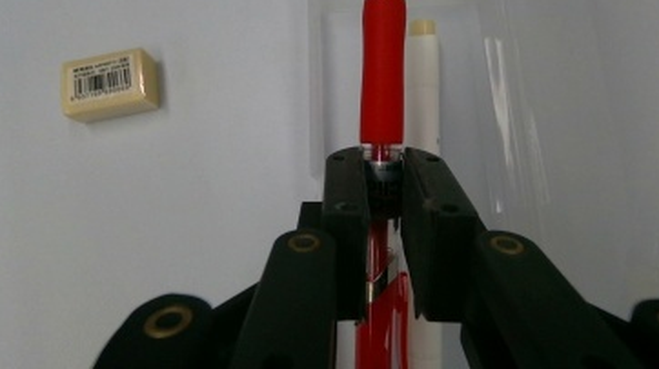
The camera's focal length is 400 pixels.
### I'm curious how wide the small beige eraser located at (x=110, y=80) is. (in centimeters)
2.4

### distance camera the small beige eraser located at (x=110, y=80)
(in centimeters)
15.2

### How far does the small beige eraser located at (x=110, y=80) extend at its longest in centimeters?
3.5

